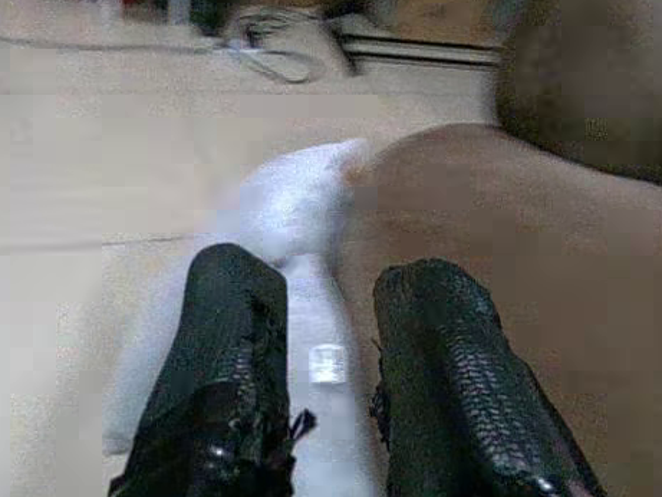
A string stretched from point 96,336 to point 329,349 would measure 56.2 cm.
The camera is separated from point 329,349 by 39.5 cm.
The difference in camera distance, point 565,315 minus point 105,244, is -54.7 cm.
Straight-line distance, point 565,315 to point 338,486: 20.7 cm.
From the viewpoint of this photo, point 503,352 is 7.0 cm away.
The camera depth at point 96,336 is 83.7 cm.
